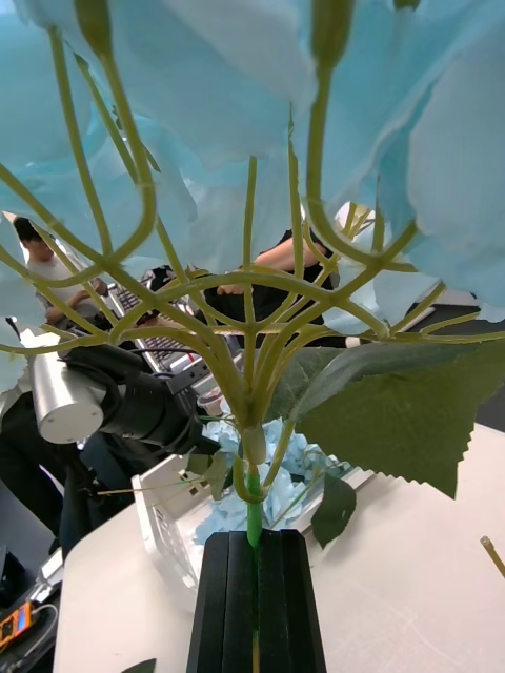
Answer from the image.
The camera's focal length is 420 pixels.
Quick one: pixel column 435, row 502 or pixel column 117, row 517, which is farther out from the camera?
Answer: pixel column 117, row 517
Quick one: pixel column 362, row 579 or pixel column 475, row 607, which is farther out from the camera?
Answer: pixel column 362, row 579
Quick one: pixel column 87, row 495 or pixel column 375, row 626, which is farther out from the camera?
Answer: pixel column 87, row 495
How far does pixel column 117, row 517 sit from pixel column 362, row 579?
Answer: about 60.3 cm
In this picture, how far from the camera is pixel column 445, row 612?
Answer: about 42.5 cm
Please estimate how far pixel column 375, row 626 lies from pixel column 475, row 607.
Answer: about 10.5 cm
